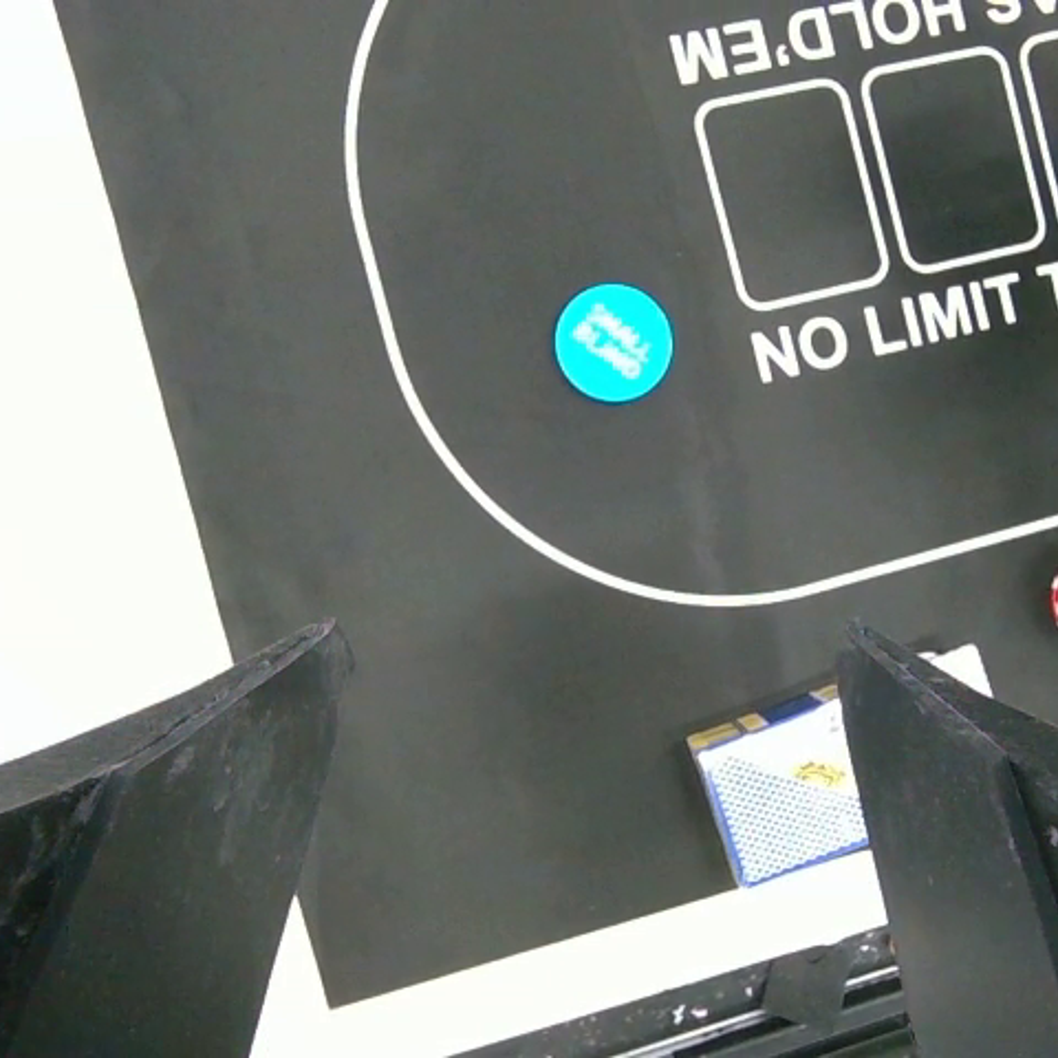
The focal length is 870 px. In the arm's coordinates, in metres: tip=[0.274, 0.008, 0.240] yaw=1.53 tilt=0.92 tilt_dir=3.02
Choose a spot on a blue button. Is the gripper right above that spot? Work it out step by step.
Blue button: at (613, 342)
Where the gripper would land: (554, 604)
Offset right in the picture ≈ 0.024 m
Offset up in the picture ≈ 0.112 m
Picture right, in the arm's axes = (cos(yaw), sin(yaw)) = (cos(1.53), sin(1.53)) = (0.041, 0.999)
Picture up, in the arm's axes = (-sin(yaw), cos(yaw)) = (-0.999, 0.041)
Move = offset right × picture right + offset up × picture up = 0.024 × (0.041, 0.999) + 0.112 × (-0.999, 0.041) = (-0.111, 0.029) m
Goal = tip + move = (0.274, 0.008) + (-0.111, 0.029) = (0.163, 0.037) m
Distance to move = √((-0.111)² + 0.029²) = 0.115 m
Lined up (within 0.02 m)? 0.115 ≥ 0.02, so no
